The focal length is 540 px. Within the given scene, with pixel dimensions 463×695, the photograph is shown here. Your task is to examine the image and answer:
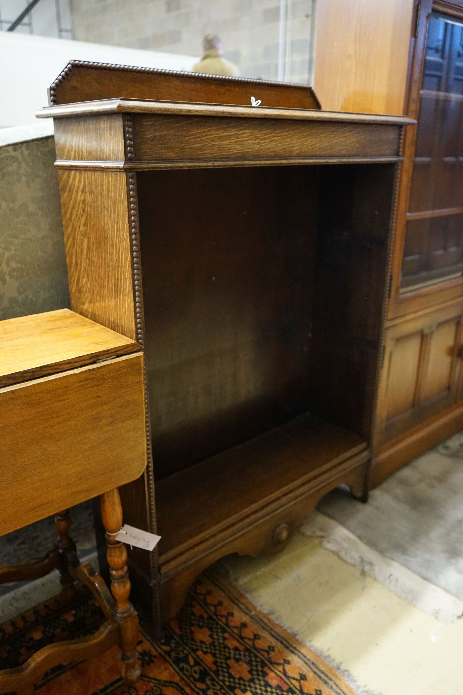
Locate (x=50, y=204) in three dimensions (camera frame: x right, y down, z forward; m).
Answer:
(-0.46, -0.37, 1.37)

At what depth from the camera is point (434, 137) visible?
1.98m

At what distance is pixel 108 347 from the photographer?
108cm

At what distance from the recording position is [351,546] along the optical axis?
184 cm

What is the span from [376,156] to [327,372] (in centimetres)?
85

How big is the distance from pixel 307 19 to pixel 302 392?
2.20 m

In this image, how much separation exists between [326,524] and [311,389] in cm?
54

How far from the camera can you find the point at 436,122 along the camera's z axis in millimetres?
1963

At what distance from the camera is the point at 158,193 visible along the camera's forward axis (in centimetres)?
151

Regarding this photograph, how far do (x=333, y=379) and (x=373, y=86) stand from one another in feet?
3.45

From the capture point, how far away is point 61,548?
1.47 m

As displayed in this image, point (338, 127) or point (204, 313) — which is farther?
point (204, 313)

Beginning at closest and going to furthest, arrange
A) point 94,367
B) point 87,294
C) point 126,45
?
point 94,367 → point 87,294 → point 126,45

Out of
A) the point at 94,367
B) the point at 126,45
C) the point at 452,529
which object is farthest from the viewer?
the point at 126,45

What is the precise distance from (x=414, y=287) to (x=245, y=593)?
4.16ft

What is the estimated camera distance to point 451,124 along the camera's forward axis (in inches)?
79.9

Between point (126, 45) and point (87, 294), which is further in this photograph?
point (126, 45)

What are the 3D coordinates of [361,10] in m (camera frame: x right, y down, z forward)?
(0.43, -1.12, 1.78)

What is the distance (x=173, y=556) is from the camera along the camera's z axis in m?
1.43

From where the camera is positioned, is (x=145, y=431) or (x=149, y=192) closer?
(x=145, y=431)

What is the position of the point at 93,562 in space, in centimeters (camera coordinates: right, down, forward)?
(-43, 67, 167)

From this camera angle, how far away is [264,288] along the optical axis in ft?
6.27

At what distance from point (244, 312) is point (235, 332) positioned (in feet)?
0.25
